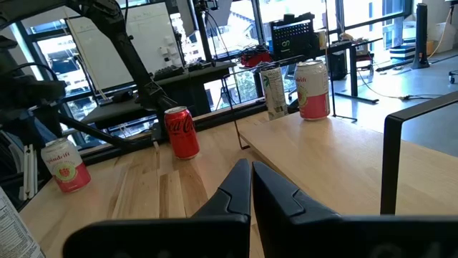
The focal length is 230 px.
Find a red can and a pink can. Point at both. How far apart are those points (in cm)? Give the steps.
Red can: pixel (179, 118), depth ≈ 53.9 cm
Pink can: pixel (310, 76), depth ≈ 47.1 cm
Offset in the image plane ≈ 29.5 cm
Depth offset = 53.9 − 47.1 = 6.8 cm
Distance = √(offset in the image plane² + depth offset²) = √(29.5² + 6.8²) = 30.3 cm
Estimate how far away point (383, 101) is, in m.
2.883
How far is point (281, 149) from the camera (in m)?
0.432
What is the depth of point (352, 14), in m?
4.025
